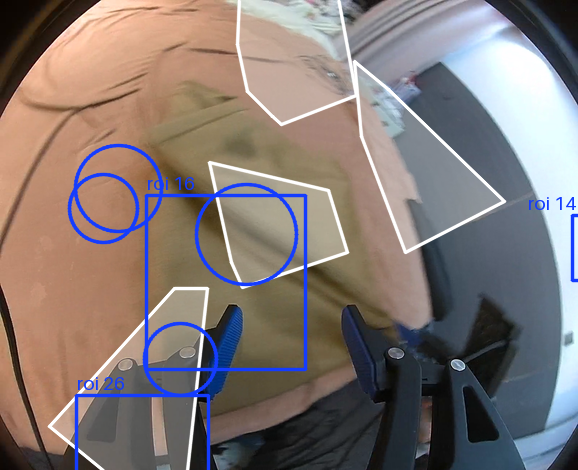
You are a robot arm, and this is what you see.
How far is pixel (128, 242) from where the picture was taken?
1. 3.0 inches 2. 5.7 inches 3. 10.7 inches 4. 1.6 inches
2. 5.7 inches
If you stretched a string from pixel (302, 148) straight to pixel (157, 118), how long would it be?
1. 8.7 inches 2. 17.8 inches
1. 8.7 inches
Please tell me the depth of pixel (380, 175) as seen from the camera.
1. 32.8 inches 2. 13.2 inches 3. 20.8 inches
3. 20.8 inches
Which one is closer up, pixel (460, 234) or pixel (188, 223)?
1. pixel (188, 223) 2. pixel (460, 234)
1. pixel (188, 223)
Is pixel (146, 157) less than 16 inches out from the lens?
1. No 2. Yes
2. Yes
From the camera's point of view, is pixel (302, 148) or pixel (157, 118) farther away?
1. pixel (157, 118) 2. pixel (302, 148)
2. pixel (302, 148)
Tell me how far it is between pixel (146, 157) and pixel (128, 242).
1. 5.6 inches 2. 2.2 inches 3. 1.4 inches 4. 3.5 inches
4. 3.5 inches
